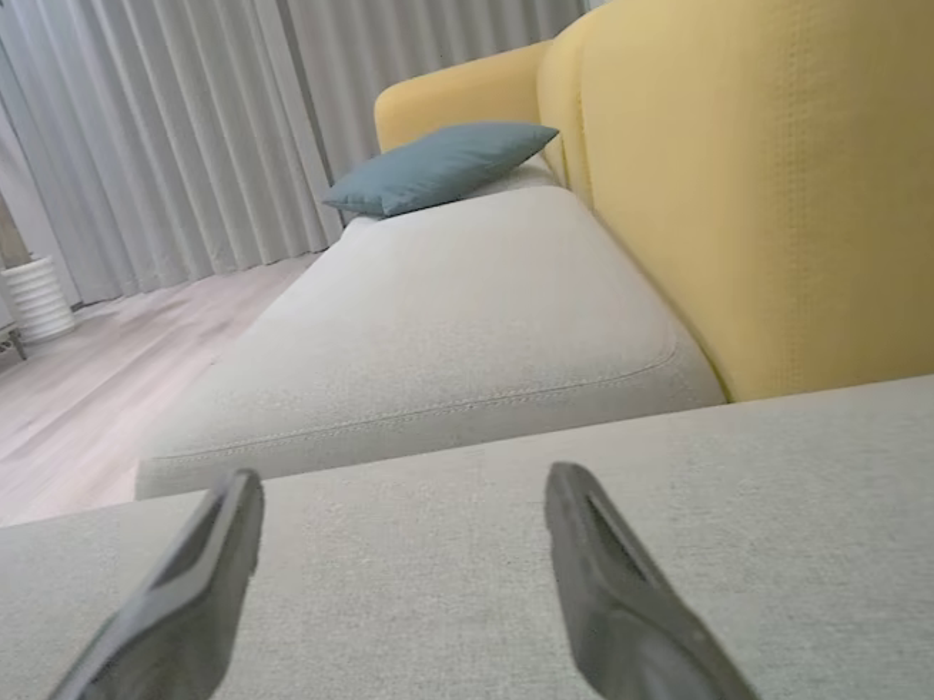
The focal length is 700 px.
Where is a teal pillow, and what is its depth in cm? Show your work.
Pixel: (422, 174)
Opposite edges: (343, 209), (540, 125)
Size in the image = sqrt((540 - 343)^2 + (209 - 125)^2) = 214 px
Physical size ≈ 51.5 cm
Distance from the camera = focal length * physical size / size in the image = 700 * 51.5 / 214 = 168.5 cm
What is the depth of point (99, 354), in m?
2.819
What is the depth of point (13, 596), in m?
0.397
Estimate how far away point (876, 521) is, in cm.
27.5
